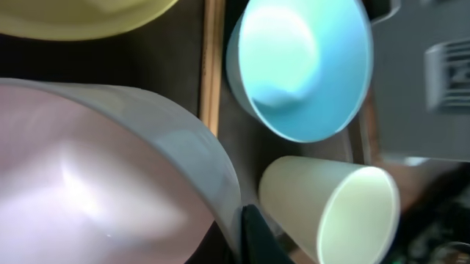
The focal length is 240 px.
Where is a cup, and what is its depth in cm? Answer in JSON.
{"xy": [330, 200], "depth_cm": 13.7}
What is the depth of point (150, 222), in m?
0.146
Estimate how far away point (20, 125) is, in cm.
10.3
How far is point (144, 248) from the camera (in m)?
0.146
